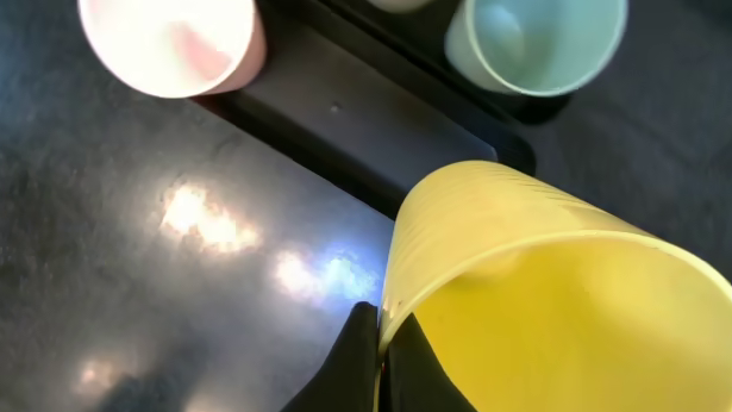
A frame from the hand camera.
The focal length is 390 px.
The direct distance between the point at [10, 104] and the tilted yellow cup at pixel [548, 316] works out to 13.4 in.
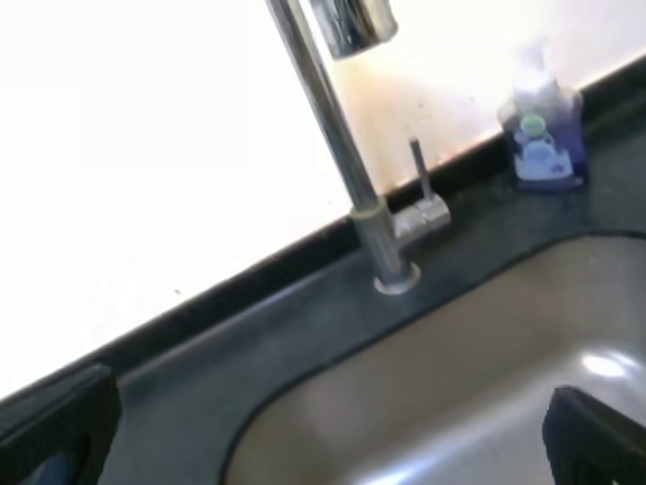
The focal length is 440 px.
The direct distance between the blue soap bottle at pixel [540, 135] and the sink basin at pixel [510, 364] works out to 7.1 in.
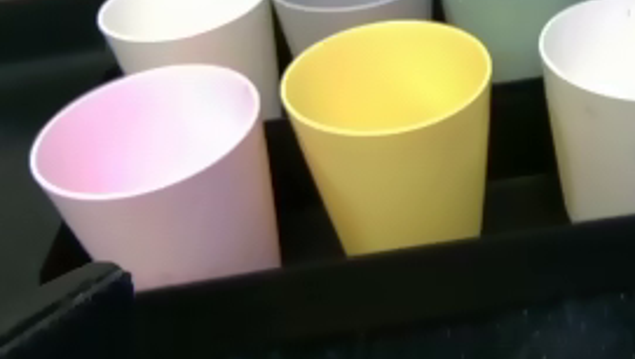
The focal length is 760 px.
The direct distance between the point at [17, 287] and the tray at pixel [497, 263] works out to 8.3 in.
